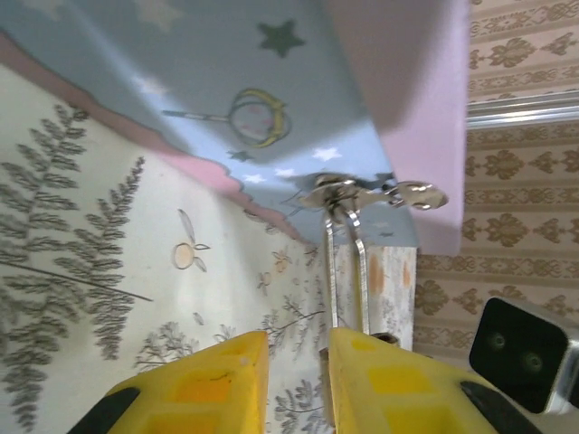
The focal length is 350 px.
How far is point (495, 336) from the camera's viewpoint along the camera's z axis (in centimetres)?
17.6

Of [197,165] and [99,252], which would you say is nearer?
[99,252]

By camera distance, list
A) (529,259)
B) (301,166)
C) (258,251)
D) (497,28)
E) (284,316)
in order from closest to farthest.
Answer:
(301,166)
(258,251)
(284,316)
(497,28)
(529,259)

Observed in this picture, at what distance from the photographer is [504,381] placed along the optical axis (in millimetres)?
169

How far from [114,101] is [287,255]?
0.360 ft

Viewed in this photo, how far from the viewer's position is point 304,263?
0.187 m

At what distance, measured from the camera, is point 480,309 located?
63.8cm

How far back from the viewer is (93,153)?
0.079 meters

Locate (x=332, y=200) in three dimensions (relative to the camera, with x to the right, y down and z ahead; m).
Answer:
(0.012, -0.005, 0.106)

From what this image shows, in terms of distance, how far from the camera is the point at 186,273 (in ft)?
0.348

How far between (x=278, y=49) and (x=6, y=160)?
0.176 feet

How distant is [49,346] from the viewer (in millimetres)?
70

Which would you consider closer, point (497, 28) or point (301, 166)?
point (301, 166)

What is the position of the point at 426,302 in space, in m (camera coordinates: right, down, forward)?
(0.259, 0.164, 0.679)

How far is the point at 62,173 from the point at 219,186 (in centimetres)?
4.9

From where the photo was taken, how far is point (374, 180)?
0.094 m

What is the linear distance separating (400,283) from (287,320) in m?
0.359

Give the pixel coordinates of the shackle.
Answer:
(346,262)
